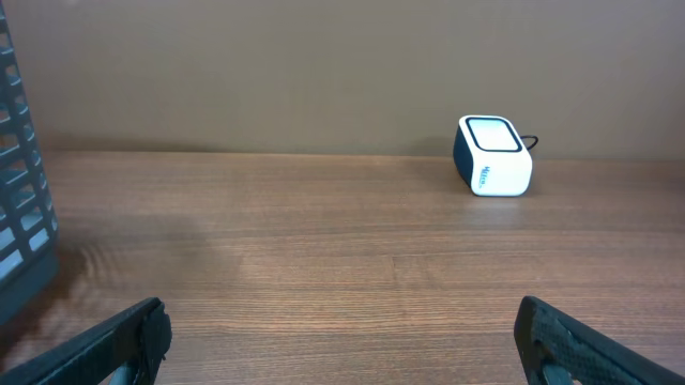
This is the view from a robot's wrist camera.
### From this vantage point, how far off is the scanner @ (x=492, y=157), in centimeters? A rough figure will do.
49 centimeters.

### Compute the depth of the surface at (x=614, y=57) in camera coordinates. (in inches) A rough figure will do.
Approximately 23 inches.

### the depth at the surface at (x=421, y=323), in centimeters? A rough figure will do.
Approximately 31 centimeters.

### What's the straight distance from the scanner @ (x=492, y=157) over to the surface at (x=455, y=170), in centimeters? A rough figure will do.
They're about 10 centimeters apart.

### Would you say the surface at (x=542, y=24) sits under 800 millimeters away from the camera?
yes

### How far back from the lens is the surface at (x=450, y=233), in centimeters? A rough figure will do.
43 centimeters from the camera.

